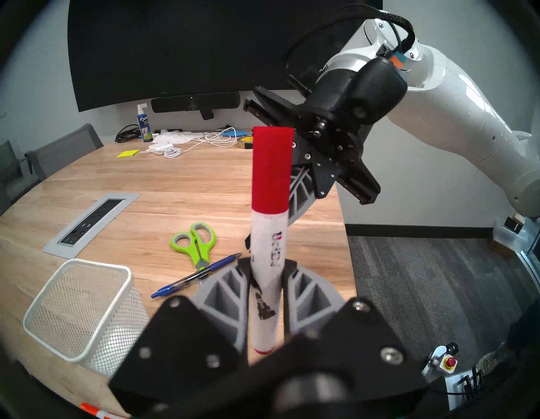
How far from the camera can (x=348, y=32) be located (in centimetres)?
72.5

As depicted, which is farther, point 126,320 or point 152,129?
point 152,129

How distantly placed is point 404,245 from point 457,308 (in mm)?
545

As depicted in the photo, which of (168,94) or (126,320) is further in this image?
(168,94)

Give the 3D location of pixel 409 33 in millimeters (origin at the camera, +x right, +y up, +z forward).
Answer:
(108, 134, 122)

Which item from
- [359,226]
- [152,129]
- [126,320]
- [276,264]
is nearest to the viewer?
[276,264]

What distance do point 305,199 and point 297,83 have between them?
112mm

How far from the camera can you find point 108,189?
1.831ft

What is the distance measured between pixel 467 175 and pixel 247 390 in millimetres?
1696

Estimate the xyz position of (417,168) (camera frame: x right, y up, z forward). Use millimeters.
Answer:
(901, 238, 1147)

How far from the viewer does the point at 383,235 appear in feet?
4.72

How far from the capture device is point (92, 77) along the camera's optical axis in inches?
35.33

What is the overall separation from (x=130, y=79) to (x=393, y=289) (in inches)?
71.32

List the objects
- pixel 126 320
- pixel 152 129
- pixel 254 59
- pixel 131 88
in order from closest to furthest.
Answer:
pixel 126 320 → pixel 254 59 → pixel 131 88 → pixel 152 129

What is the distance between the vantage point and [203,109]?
96.7cm

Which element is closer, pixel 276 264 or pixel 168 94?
pixel 276 264

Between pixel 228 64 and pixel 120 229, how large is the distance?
2.725ft

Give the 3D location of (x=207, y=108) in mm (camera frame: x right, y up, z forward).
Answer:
(-297, 485, 961)

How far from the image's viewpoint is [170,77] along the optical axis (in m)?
0.90

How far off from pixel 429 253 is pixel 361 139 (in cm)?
155.9

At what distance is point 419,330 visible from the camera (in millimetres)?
856

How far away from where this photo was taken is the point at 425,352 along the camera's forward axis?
0.76 m

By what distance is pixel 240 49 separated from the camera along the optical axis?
31.98 inches
